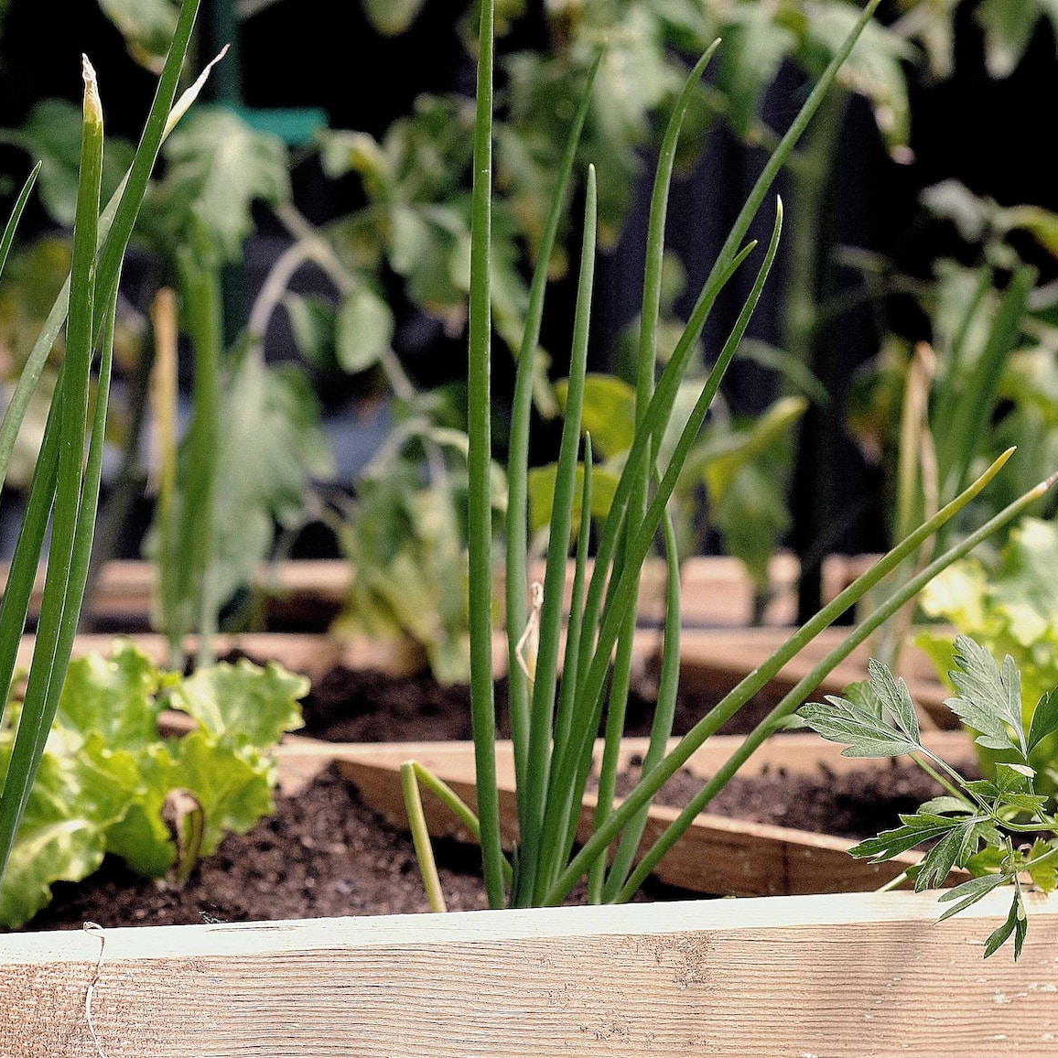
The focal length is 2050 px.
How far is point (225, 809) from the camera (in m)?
1.003
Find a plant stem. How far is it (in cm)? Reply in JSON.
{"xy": [522, 458], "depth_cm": 86.4}
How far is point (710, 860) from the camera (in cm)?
101.8
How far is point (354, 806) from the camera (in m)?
1.144
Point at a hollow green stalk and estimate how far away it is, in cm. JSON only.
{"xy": [60, 513], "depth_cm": 75.9}
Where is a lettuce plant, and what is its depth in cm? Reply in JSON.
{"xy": [124, 765], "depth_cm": 95.1}
